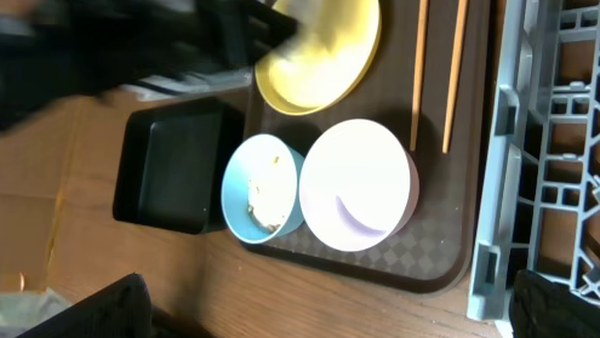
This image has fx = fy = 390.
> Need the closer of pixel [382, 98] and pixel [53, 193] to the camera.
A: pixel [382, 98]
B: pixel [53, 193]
A: pixel [382, 98]
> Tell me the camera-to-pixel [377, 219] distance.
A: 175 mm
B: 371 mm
B: 371 mm
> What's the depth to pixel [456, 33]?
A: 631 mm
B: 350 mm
B: 350 mm
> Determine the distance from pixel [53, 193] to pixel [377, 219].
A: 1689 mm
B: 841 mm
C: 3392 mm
B: 841 mm
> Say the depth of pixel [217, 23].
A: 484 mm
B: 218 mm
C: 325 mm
C: 325 mm
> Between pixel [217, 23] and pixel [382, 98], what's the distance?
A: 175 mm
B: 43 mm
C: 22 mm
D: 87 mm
A: 175 mm
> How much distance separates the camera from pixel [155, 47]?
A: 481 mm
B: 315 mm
B: 315 mm
